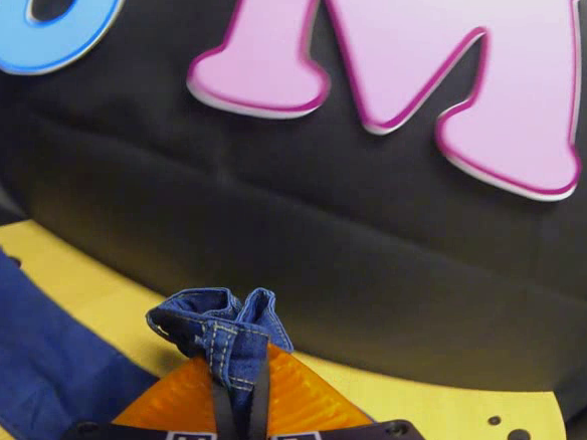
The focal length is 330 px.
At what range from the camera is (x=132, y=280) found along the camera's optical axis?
1.630 feet

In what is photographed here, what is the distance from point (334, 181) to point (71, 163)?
0.365 metres

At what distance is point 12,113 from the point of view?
1.140 feet

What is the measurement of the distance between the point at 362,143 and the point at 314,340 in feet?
1.046

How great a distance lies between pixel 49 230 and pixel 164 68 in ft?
1.471

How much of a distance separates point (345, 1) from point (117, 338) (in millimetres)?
523

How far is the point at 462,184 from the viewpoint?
27.8 cm

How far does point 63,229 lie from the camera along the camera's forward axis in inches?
18.60

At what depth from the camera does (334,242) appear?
1.121ft

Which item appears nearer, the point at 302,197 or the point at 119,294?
the point at 302,197

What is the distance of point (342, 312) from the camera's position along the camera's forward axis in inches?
15.51

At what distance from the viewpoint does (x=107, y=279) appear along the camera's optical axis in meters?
0.476

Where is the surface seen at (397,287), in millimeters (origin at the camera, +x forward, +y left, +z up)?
(353, -122, -88)

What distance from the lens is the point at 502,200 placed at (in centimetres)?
27.5

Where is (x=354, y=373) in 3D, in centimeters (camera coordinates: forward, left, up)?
(44.3, -10.3, -26.7)

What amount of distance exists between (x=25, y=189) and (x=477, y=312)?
756 millimetres

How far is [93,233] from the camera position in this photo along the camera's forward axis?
1.477 feet

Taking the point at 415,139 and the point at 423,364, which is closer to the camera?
the point at 415,139

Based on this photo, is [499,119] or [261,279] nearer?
[499,119]

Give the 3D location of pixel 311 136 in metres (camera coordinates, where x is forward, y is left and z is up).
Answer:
(0.289, -0.018, 0.088)

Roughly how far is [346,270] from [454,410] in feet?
1.134
